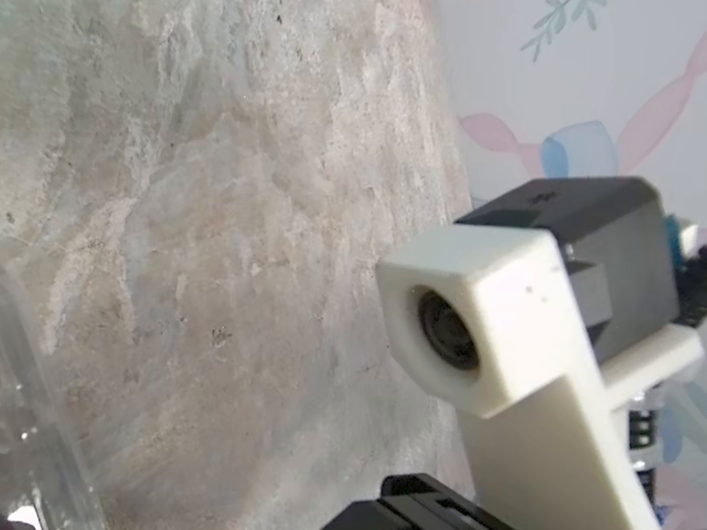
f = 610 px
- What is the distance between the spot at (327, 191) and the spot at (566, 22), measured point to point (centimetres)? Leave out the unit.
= 32.7
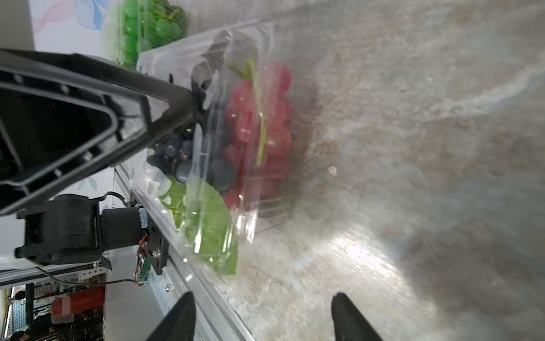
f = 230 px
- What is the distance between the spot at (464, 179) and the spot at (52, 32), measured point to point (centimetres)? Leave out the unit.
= 78.1
